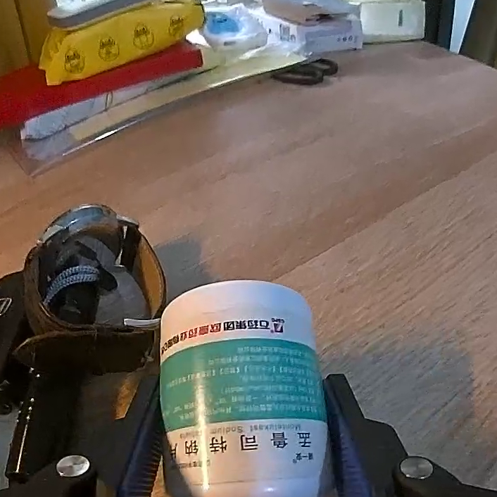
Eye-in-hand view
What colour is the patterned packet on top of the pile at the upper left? The packet is yellow.
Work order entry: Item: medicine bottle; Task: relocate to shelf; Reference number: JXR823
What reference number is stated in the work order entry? JXR823
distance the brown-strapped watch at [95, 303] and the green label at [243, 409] 100 millimeters
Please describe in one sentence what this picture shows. A gripper holds a white medicine bottle with a green band on its label above a wooden table, with a watch on a brown strap to the left and assorted packages and a pair of scissors in the background.
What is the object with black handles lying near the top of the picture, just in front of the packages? A pair of scissors.
